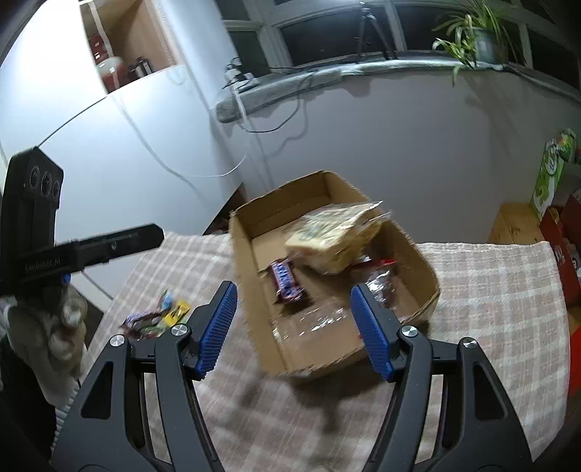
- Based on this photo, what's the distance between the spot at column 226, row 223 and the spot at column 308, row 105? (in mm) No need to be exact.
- ~568 mm
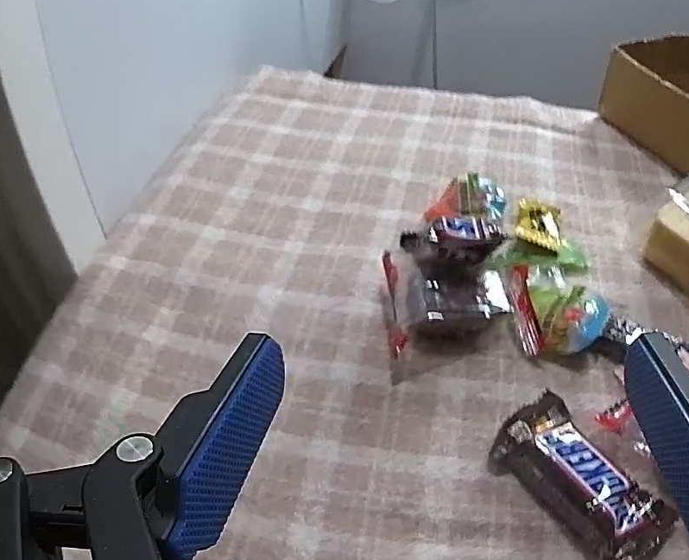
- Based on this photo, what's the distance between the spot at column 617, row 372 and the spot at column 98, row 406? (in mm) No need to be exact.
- ~248 mm
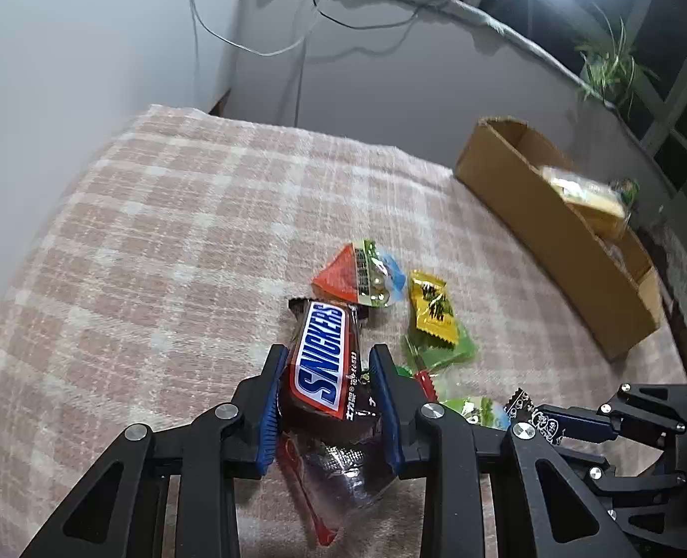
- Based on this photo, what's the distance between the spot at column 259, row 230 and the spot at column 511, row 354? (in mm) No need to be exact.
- ~179 mm
